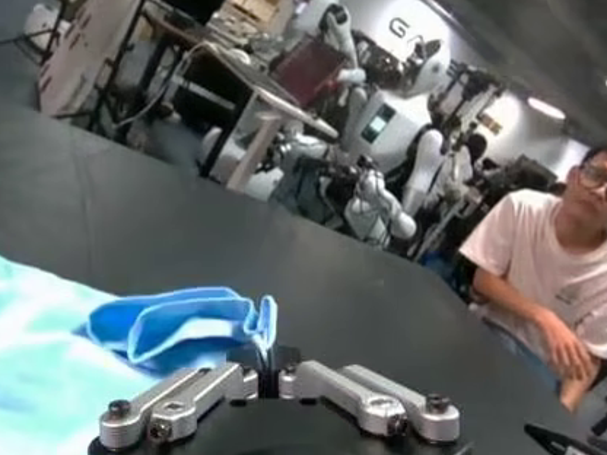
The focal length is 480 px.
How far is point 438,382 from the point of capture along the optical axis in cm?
51.6

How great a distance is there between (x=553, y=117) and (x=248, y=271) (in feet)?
20.842

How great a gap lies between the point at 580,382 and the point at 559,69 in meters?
5.475

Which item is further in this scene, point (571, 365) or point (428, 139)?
point (428, 139)

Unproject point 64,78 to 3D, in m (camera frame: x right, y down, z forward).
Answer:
(-1.233, -0.774, 2.357)

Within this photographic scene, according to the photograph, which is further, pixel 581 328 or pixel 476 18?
pixel 476 18

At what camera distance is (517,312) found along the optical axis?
4.783 ft

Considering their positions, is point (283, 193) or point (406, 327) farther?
point (283, 193)

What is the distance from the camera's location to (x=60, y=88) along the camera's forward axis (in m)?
2.343

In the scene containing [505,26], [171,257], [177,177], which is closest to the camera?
[171,257]

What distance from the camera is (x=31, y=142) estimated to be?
16.58 inches

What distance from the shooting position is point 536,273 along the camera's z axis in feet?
4.804

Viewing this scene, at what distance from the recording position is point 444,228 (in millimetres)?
3857

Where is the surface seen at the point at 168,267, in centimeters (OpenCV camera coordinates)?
(-11.4, 3.4, 39.1)

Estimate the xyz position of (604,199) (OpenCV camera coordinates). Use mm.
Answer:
(734, -68, 1273)

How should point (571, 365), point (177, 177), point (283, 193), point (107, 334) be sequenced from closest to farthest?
point (107, 334)
point (177, 177)
point (571, 365)
point (283, 193)

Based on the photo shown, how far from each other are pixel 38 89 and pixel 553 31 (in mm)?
5496

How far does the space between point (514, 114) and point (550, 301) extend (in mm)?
5205

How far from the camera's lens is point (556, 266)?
1.428m

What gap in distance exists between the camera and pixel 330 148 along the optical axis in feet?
7.540

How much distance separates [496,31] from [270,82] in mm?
5076

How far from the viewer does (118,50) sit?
6.640 ft

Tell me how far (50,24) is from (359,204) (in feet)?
8.456
